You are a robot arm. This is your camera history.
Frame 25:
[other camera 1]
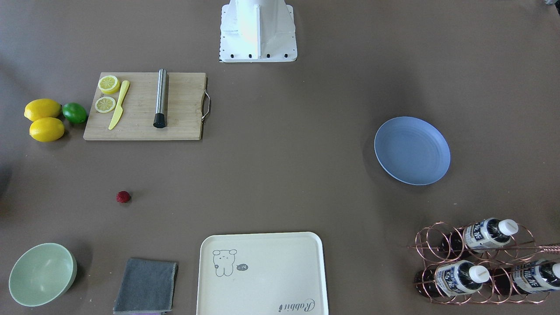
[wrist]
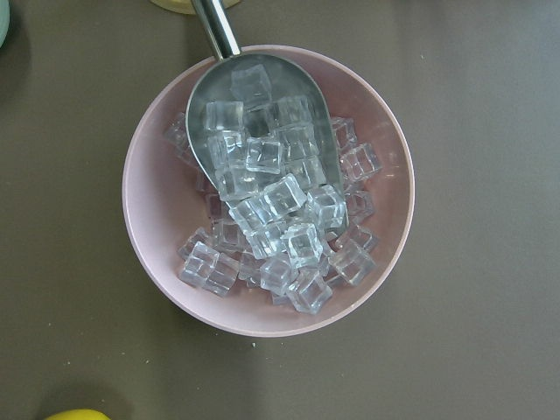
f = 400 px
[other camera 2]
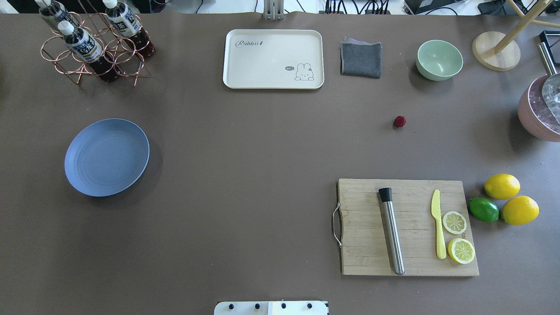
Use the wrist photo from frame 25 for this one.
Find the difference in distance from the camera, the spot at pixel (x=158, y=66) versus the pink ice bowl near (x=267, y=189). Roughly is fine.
About 10 cm
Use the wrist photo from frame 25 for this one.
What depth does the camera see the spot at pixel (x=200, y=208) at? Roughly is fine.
About 35 cm
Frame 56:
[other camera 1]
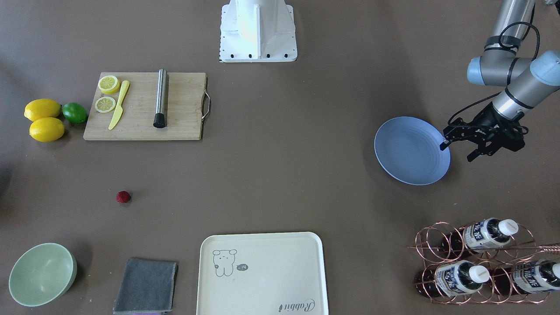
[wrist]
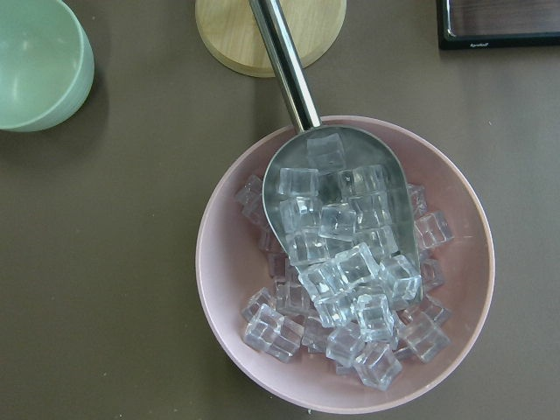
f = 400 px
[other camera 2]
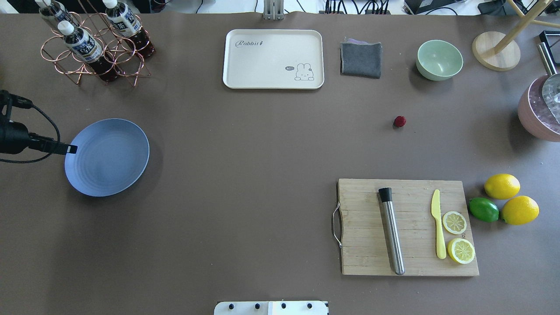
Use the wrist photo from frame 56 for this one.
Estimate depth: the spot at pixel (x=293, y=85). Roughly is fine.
About 26 cm
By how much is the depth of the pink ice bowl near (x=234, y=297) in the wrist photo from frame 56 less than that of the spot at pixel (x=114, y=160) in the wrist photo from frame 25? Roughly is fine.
6 cm
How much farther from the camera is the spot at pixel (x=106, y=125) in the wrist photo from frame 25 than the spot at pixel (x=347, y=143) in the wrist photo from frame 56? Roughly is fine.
10 cm
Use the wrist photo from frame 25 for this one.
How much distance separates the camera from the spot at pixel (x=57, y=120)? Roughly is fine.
About 38 cm
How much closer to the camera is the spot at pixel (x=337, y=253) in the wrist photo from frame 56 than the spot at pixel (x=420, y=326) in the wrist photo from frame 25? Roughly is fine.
8 cm
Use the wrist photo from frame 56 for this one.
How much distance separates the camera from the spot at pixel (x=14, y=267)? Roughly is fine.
About 39 cm
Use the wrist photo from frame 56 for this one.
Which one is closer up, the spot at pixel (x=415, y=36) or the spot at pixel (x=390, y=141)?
The spot at pixel (x=390, y=141)
